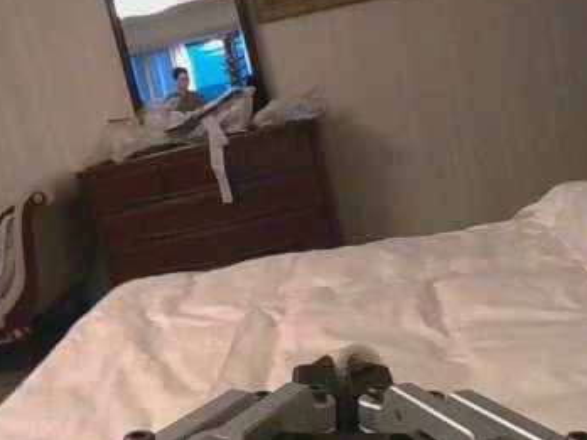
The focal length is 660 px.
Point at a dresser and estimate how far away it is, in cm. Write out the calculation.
Location: (210, 203)
Edges: (91, 224), (328, 181)
Size in the image = √((328 − 91)² + (224 − 181)²) = 241 px
Actual size ≈ 117.0 cm
Depth = focal length × actual size ÷ size in the image = 660 × 117.0 ÷ 241 = 320.4 cm
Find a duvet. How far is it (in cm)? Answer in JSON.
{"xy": [479, 304], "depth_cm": 111.5}
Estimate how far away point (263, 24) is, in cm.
347.1
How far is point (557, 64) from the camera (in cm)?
346.1
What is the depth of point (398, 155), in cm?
359.0
